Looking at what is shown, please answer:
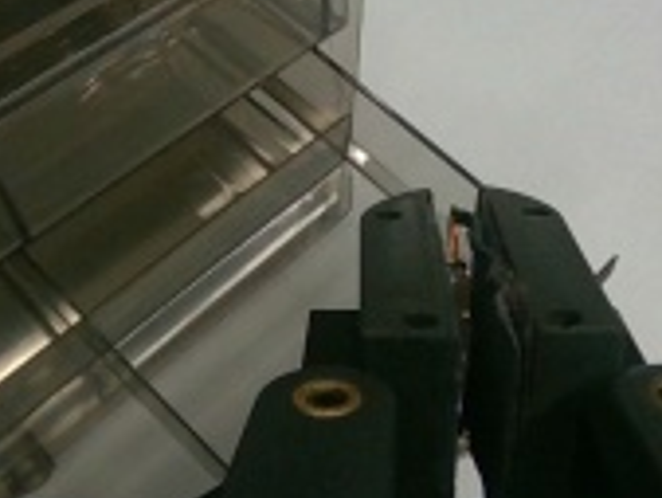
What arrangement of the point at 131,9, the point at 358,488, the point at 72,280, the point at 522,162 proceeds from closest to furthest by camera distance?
the point at 358,488, the point at 131,9, the point at 72,280, the point at 522,162

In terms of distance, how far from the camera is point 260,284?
0.229 metres

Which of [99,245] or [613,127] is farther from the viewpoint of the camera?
[613,127]

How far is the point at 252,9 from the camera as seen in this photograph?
15.5 cm

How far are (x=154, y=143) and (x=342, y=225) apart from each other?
8.9 centimetres

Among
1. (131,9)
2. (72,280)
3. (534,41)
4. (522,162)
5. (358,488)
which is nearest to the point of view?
(358,488)

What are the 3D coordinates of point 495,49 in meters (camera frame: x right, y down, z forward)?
(0.055, -0.066, 0.278)

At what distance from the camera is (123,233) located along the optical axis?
22.9 centimetres

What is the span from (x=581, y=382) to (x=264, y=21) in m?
0.106

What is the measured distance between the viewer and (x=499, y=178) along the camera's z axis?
251 mm

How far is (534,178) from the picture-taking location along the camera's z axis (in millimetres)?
251

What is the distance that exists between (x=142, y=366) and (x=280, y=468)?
158 millimetres

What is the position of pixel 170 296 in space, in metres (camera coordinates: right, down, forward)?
(-0.041, 0.012, 0.224)

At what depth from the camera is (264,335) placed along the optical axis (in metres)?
0.222

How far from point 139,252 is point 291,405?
164 mm

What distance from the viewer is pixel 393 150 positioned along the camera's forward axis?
0.836 feet

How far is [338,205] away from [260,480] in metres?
0.178

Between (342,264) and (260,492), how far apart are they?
0.172m

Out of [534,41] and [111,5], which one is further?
[534,41]

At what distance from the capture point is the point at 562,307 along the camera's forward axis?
7.8 centimetres

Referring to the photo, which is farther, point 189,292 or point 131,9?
point 189,292

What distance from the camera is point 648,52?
0.278m

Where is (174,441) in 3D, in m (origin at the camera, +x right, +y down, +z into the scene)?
(-0.037, 0.046, 0.207)
